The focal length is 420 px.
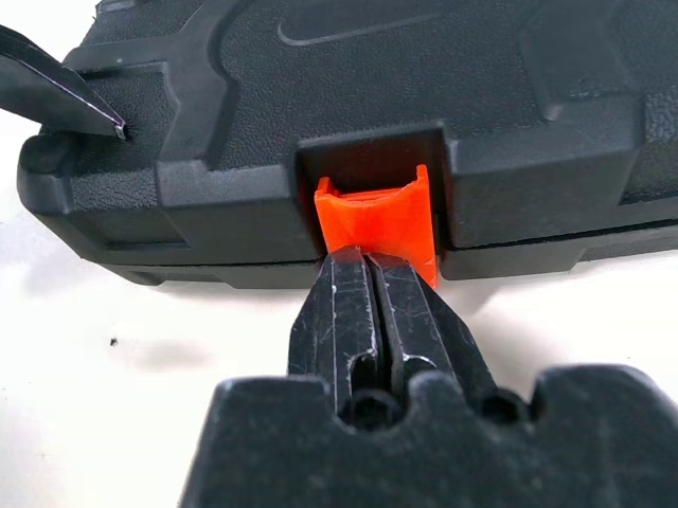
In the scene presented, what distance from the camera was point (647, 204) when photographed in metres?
0.098

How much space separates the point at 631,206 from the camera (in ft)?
0.323

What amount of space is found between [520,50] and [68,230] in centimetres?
13.8

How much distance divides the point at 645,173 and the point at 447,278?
0.198ft

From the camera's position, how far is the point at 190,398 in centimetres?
13.7

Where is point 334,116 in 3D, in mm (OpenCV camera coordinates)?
(0, -34, 104)

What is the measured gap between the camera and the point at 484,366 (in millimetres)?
64

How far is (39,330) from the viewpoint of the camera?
0.542 feet

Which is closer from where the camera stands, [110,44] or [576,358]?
[576,358]

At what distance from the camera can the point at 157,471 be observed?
0.127m

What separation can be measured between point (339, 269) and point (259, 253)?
0.041 m

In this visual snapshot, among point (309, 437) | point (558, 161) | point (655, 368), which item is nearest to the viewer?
point (309, 437)

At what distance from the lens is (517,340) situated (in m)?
0.122

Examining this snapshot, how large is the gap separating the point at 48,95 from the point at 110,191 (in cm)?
3.6

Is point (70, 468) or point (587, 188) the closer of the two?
point (587, 188)

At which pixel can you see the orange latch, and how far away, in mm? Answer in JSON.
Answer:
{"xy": [376, 217], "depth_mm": 94}

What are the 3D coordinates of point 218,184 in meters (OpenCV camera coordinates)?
(-0.029, -0.017, 0.105)

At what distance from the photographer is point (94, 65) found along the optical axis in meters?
0.146
